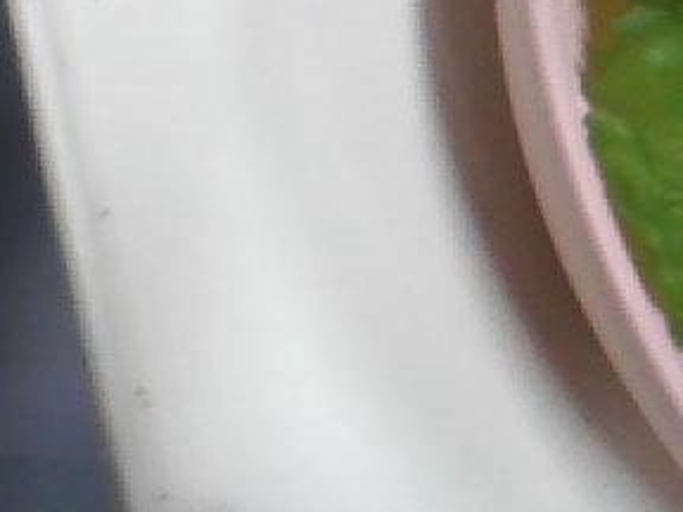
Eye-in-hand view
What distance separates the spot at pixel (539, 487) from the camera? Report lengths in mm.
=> 151 mm
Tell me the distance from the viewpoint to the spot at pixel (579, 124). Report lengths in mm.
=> 143 mm
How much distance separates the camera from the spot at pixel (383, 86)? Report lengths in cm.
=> 14.9 cm
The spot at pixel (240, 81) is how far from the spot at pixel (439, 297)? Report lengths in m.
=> 0.037 m
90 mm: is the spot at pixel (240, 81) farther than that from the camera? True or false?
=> true
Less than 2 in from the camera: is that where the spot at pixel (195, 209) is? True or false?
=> false
